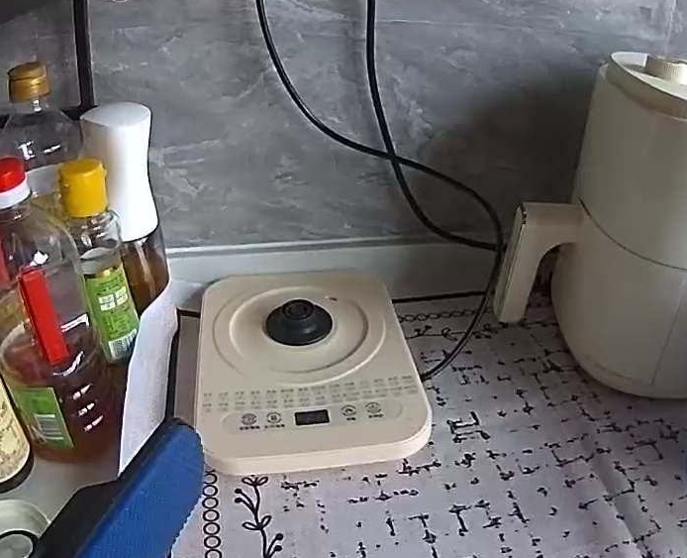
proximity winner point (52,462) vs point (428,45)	point (52,462)
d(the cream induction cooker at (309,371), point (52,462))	8.5 inches
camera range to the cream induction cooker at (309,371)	18.5 inches
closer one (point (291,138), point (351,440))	point (351,440)
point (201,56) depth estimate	18.9 inches
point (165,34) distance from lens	18.3 inches
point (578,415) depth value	18.0 inches
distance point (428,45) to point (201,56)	7.7 inches
